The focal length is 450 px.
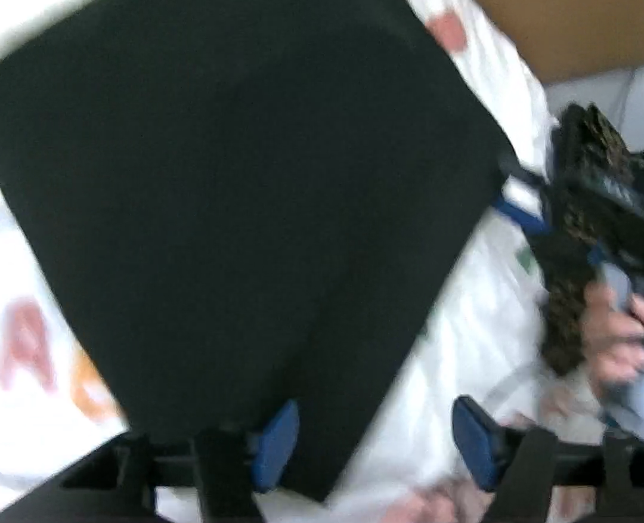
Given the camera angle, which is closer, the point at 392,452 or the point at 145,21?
the point at 145,21

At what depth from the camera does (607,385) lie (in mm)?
248

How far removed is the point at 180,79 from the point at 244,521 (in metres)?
0.226

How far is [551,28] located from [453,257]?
0.411 meters

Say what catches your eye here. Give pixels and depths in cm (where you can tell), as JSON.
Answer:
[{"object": "leopard-print cloth", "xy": [574, 300]}, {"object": "folded black garment", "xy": [235, 193], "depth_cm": 23.6}, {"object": "coloured letters", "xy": [25, 342], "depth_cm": 16.3}]

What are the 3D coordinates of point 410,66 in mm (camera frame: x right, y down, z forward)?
(69, -165, 335)

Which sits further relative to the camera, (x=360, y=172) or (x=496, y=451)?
(x=360, y=172)

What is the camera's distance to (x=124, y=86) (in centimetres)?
20.1

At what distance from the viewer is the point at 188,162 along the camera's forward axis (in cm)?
22.2

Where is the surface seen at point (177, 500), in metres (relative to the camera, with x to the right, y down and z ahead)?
(-0.079, 0.120, 0.193)

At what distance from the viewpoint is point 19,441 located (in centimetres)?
15.0

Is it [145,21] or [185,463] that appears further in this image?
[145,21]

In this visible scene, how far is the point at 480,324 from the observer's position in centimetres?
38.2

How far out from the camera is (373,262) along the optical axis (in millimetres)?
285

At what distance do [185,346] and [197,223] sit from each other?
0.063 meters

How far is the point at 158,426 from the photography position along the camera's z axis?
0.629 feet

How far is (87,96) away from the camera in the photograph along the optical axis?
0.189 m

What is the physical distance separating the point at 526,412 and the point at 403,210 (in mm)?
279
